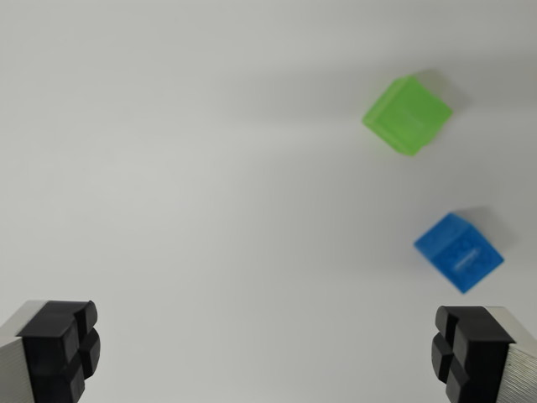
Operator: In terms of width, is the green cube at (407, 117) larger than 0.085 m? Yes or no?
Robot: no
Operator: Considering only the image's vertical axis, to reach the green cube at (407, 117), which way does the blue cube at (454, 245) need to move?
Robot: up
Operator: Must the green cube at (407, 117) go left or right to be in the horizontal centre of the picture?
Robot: left
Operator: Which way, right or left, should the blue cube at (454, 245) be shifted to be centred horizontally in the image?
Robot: left
